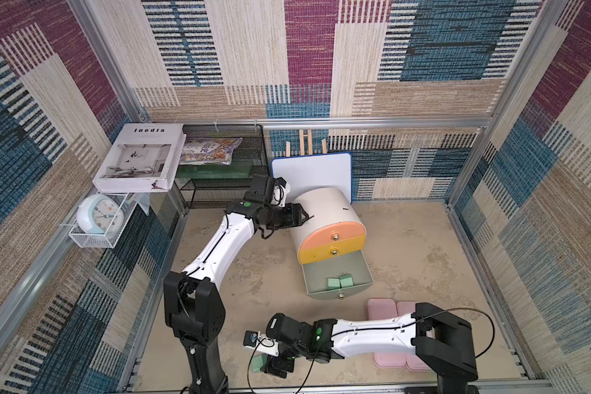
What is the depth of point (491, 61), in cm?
83.4
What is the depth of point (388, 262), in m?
1.036
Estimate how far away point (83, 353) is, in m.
0.714
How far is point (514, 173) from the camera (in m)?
0.891
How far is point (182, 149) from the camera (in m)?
0.861
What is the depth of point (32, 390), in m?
0.576
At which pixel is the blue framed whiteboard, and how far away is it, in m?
(334, 171), 1.069 m
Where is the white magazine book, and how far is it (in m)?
(143, 157), 0.764 m
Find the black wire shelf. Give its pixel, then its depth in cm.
(219, 165), 83.1 cm
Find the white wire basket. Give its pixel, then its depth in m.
(102, 218), 0.666 m
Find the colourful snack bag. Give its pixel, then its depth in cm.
(212, 150), 85.3 cm
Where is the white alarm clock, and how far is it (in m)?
(97, 213), 0.658 m
